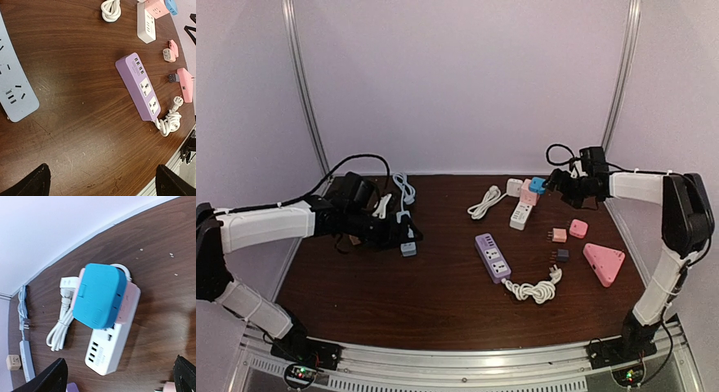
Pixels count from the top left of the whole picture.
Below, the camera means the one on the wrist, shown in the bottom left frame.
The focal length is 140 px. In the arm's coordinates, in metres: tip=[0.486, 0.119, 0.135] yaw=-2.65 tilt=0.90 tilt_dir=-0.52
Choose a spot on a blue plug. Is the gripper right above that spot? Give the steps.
Blue plug: at (99, 296)
Spot straight below the gripper: (165, 349)
Error right in the picture: about -0.028 m
Error up in the picture: about 0.062 m
Picture right, in the arm's axes = (cos(yaw), sin(yaw)) = (cos(-2.65), sin(-2.65)) = (-0.882, -0.472)
Picture up, in the arm's axes = (-sin(yaw), cos(yaw)) = (0.472, -0.882)
Move = error right * picture right + error up * picture up = -0.028 * (-0.882, -0.472) + 0.062 * (0.472, -0.882) = (0.054, -0.041) m
Target = tip + move = (0.486, 0.119) + (0.054, -0.041) = (0.540, 0.078) m
Length of the move = sqrt(0.054^2 + (-0.041)^2) = 0.068 m
Lined up (within 0.02 m)? 0.068 >= 0.02, so no
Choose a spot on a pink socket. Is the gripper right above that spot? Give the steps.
Pink socket: at (129, 298)
Spot straight below the gripper: (165, 349)
Error right in the picture: about -0.031 m
Error up in the picture: about 0.075 m
Picture right, in the arm's axes = (cos(yaw), sin(yaw)) = (cos(-2.65), sin(-2.65)) = (-0.882, -0.472)
Picture up, in the arm's axes = (-sin(yaw), cos(yaw)) = (0.472, -0.882)
Move = error right * picture right + error up * picture up = -0.031 * (-0.882, -0.472) + 0.075 * (0.472, -0.882) = (0.063, -0.052) m
Target = tip + move = (0.486, 0.119) + (0.063, -0.052) = (0.549, 0.067) m
Length of the move = sqrt(0.063^2 + (-0.052)^2) = 0.082 m
Lined up (within 0.02 m)? 0.082 >= 0.02, so no
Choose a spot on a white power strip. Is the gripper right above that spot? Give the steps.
White power strip: at (108, 353)
Spot straight below the gripper: (165, 349)
Error right in the picture: about -0.080 m
Error up in the picture: about -0.004 m
Picture right, in the arm's axes = (cos(yaw), sin(yaw)) = (cos(-2.65), sin(-2.65)) = (-0.882, -0.472)
Picture up, in the arm's axes = (-sin(yaw), cos(yaw)) = (0.472, -0.882)
Move = error right * picture right + error up * picture up = -0.080 * (-0.882, -0.472) + (-0.004) * (0.472, -0.882) = (0.069, 0.041) m
Target = tip + move = (0.486, 0.119) + (0.069, 0.041) = (0.555, 0.160) m
Length of the move = sqrt(0.069^2 + 0.041^2) = 0.080 m
Lined up (within 0.02 m)? 0.080 >= 0.02, so no
